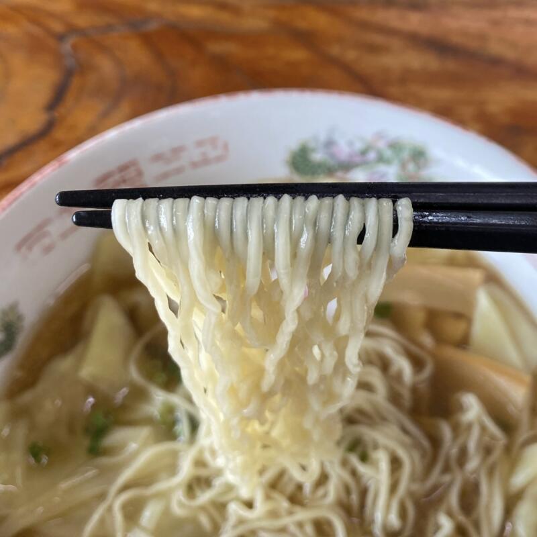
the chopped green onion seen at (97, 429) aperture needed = 0.6 cm
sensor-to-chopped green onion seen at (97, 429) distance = 22.7 cm
